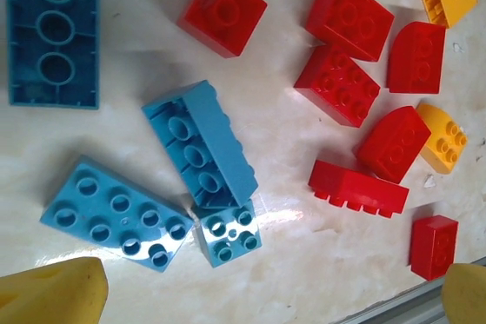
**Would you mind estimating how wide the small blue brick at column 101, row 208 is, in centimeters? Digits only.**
3.2

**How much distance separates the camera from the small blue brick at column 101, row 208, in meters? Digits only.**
0.158

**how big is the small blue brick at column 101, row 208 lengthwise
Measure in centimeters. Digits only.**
6.2

